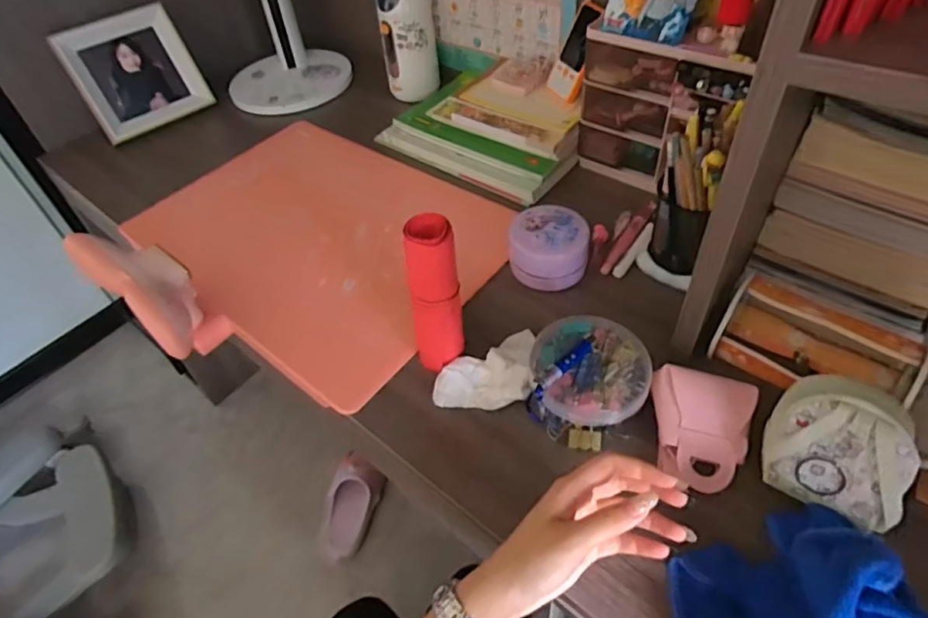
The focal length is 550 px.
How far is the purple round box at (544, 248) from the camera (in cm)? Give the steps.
Edge pixels: (549, 204), (549, 292)
Physical size ≈ 9.5 cm
Size in pixels = 292 − 204 = 88 px
Depth = focal length × physical size ÷ size in pixels = 550 × 9.5 ÷ 88 = 59.4 cm
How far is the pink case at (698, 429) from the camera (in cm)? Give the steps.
Edge pixels: (704, 372), (704, 494)
Physical size ≈ 9.7 cm
Size in pixels = 494 − 372 = 122 px
Depth = focal length × physical size ÷ size in pixels = 550 × 9.7 ÷ 122 = 43.7 cm
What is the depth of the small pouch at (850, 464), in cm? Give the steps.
Edge pixels: (770, 414), (914, 481)
Physical size ≈ 11.3 cm
Size in pixels = √((914 − 770)² + (481 − 414)²) = 159 px
Depth = focal length × physical size ÷ size in pixels = 550 × 11.3 ÷ 159 = 39.1 cm
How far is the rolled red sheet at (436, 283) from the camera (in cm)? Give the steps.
Edge pixels: (423, 213), (440, 370)
Physical size ≈ 14.0 cm
Size in pixels = √((440 − 423)² + (370 − 213)²) = 158 px
Depth = focal length × physical size ÷ size in pixels = 550 × 14.0 ÷ 158 = 48.7 cm
